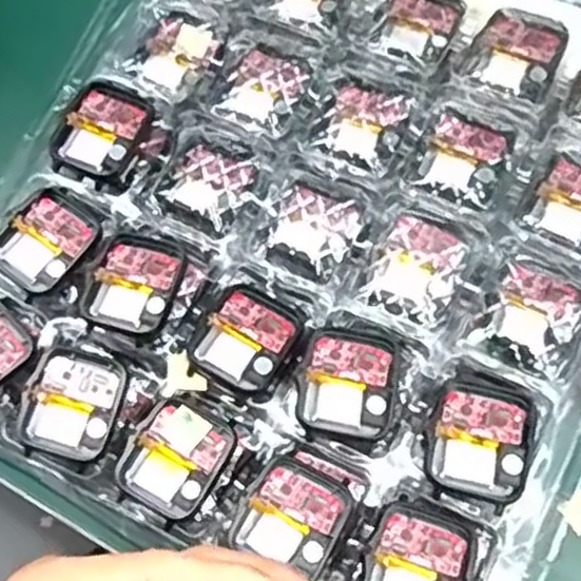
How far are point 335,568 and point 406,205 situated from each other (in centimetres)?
15.3

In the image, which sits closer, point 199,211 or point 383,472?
point 383,472

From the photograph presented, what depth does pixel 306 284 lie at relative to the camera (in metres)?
0.32

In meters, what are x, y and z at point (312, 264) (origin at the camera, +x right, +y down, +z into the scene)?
(0.009, -0.011, 0.323)

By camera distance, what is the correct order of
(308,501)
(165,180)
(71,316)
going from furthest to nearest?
(165,180)
(71,316)
(308,501)

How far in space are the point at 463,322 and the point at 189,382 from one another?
0.373 feet

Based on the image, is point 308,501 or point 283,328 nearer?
point 308,501

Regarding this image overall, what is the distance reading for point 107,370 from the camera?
11.92 inches

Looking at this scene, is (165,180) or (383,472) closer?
(383,472)

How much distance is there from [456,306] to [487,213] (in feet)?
0.14

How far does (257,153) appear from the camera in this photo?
0.34 metres

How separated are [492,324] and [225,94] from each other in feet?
0.53

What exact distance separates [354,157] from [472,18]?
9.1 centimetres

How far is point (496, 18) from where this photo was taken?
0.36m

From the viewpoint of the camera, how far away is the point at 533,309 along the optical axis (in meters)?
0.31

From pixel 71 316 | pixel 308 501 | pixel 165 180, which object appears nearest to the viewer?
pixel 308 501

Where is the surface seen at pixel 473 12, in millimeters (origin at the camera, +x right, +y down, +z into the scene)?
(84, -128, 364)

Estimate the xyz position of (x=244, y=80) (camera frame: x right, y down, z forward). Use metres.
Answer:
(-0.022, -0.096, 0.355)

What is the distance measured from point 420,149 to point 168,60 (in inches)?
4.99

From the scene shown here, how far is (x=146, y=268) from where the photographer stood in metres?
0.32

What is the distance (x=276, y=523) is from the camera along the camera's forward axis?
10.90 inches

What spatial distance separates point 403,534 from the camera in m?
0.27

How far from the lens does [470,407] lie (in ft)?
0.94
